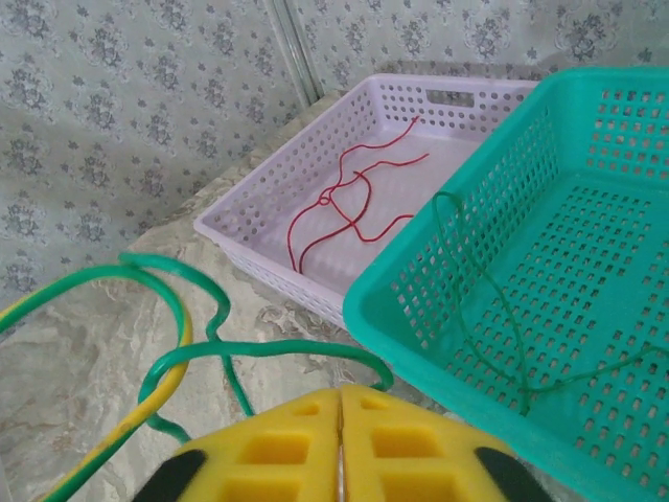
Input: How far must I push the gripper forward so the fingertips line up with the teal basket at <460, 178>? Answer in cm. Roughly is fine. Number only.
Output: 25
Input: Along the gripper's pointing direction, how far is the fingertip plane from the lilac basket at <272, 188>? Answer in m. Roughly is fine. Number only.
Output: 0.42
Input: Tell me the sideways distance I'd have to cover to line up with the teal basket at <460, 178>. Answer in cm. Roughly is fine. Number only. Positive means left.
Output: -10
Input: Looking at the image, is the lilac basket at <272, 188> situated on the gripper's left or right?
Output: left
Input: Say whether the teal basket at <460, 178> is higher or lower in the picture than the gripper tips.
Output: higher
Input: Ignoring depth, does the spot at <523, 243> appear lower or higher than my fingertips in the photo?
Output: higher
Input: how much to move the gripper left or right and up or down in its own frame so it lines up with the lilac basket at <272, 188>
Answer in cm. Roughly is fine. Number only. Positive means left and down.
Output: [8, 7]
